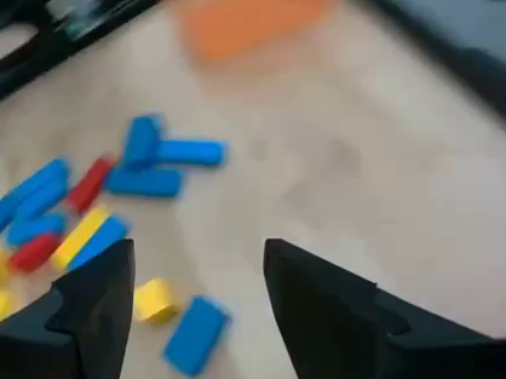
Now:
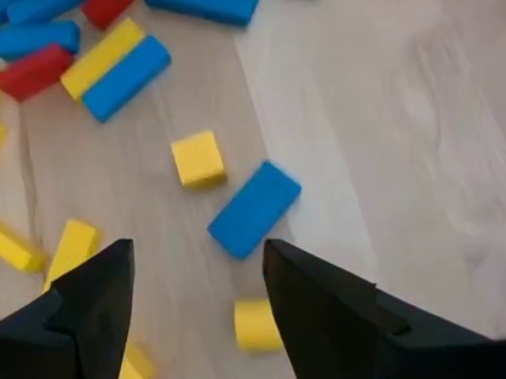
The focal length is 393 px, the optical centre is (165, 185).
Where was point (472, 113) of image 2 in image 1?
[338, 233]
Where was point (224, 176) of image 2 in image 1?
[172, 310]
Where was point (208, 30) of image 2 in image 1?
[153, 204]
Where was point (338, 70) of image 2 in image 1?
[243, 218]
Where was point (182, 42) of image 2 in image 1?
[135, 215]
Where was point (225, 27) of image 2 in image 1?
[163, 199]
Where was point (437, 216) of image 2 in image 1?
hidden
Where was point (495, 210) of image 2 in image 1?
hidden
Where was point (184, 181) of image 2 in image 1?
[141, 319]
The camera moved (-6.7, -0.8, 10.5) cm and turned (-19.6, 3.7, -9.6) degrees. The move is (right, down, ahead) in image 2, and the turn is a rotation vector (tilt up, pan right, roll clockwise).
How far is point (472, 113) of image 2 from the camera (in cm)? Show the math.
Match in image 1: (338, 233)
Lens distortion: small
With the camera's turn undone = (338, 233) rotated by (19.6, -3.7, 9.6) degrees = (310, 124)
Disparity in x = 310 - 472 = -162 px
Pixels from centre = 310 - 165 = 145 px
Depth = (focal length * move right - pixels from centre * move ahead) / disparity = (393 * (-6.7) - 145 * 10.5) / (-162) = (-2633.1 - 1522.5) / (-162) = -4155.6 / (-162) = 25.7 cm
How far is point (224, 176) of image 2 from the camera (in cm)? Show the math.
Match in image 1: (172, 310)
Lens distortion: small
With the camera's turn undone = (172, 310) rotated by (19.6, -3.7, 9.6) degrees = (138, 170)
Disparity in x = 138 - 224 = -86 px
Pixels from centre = 138 - 165 = -27 px
Depth = (focal length * move right - pixels from centre * move ahead) / disparity = (393 * (-6.7) - (-27) * 10.5) / (-86) = (-2633.1 - (-283.5)) / (-86) = -2349.6 / (-86) = 27.3 cm
